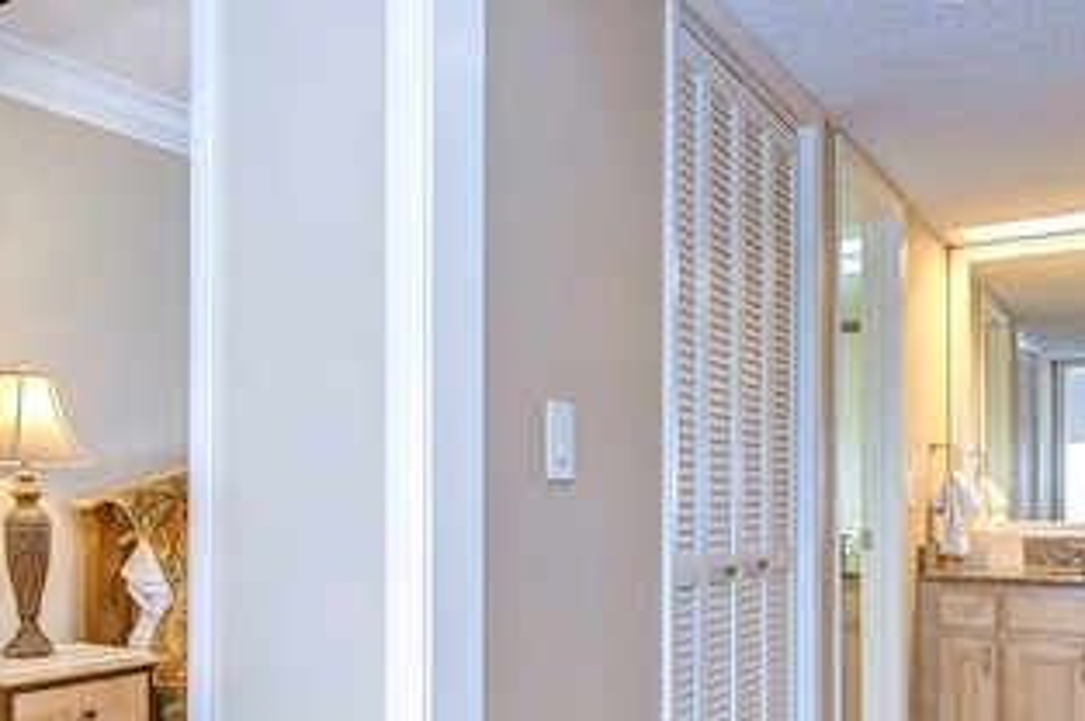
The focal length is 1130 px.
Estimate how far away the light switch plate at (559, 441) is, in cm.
177.8
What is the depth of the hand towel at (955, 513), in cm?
429.7
